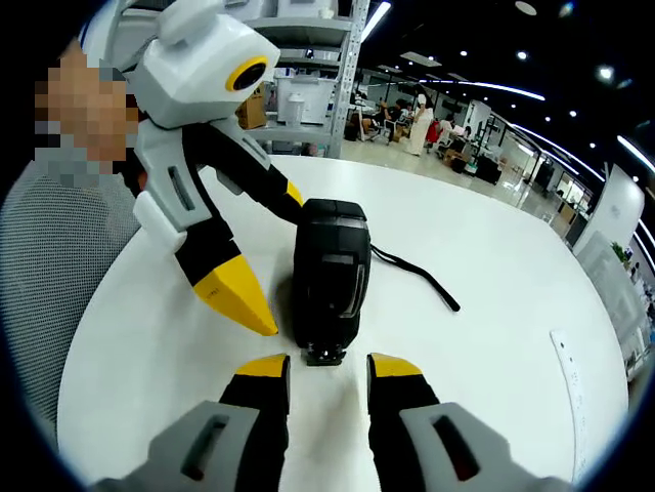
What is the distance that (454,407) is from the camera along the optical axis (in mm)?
52

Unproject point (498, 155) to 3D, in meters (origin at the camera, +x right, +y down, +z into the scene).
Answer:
(4.337, -2.559, 3.947)

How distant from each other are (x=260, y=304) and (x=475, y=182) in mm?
4733

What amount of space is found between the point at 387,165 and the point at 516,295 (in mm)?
3191

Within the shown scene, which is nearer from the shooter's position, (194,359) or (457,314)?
(194,359)

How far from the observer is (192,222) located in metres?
0.077

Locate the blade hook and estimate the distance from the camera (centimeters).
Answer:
(323, 356), 13.4 centimeters

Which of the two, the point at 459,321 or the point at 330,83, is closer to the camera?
the point at 459,321

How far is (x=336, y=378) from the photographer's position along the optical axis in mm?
138

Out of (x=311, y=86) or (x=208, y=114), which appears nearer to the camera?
(x=208, y=114)

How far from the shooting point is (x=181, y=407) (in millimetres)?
94

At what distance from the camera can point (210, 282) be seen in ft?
0.270

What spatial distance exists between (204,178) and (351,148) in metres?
3.624

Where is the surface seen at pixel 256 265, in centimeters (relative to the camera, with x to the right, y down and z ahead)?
(-7.5, 1.2, 20.5)

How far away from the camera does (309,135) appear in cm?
86.5

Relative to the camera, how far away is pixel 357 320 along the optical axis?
13.9 cm

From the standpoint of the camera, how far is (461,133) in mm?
4034
